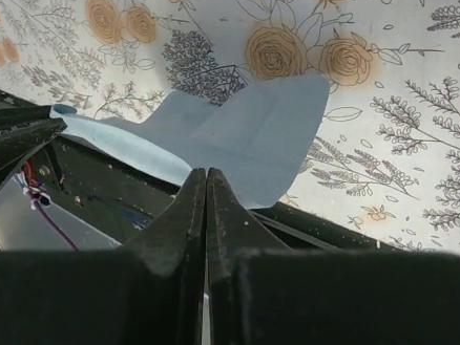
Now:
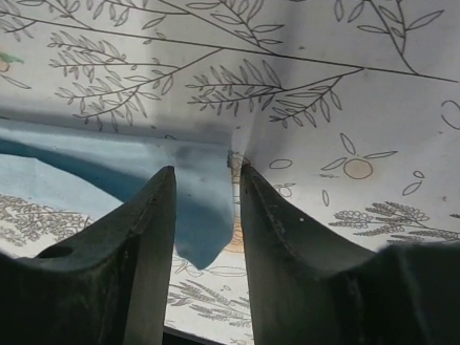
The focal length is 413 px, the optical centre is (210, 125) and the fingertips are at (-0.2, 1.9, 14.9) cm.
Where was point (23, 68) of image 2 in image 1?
out of view
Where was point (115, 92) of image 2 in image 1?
out of view
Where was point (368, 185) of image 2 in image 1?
out of view
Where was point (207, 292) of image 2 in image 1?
[325, 147]
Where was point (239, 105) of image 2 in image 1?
out of view
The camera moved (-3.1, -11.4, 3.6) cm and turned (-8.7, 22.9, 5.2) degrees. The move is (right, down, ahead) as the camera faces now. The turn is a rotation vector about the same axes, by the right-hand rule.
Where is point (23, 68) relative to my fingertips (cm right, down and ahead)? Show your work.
Same point in image 1: out of view, so can't triangulate
Depth by eye: about 14.7 cm
Right of the camera = (x - centre x) * depth / focal length = (23 - 210) * 14.7 / 413 = -6.7 cm
Down from the camera = (y - centre y) * depth / focal length = (68 - 125) * 14.7 / 413 = -2.0 cm
Offset = (right, down, depth) - fingertips = (-6.7, -2.0, 14.7) - (-0.2, 1.9, 14.9) = (-6.5, -3.9, -0.2) cm
Between the fingers? no
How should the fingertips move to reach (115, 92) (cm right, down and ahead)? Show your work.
Same point in image 1: out of view, so can't triangulate
Depth by eye: about 14.3 cm
Right of the camera = (x - centre x) * depth / focal length = (115 - 210) * 14.3 / 413 = -3.3 cm
Down from the camera = (y - centre y) * depth / focal length = (92 - 125) * 14.3 / 413 = -1.1 cm
Offset = (right, down, depth) - fingertips = (-3.3, -1.1, 14.3) - (-0.2, 1.9, 14.9) = (-3.1, -3.0, -0.6) cm
Between the fingers? no
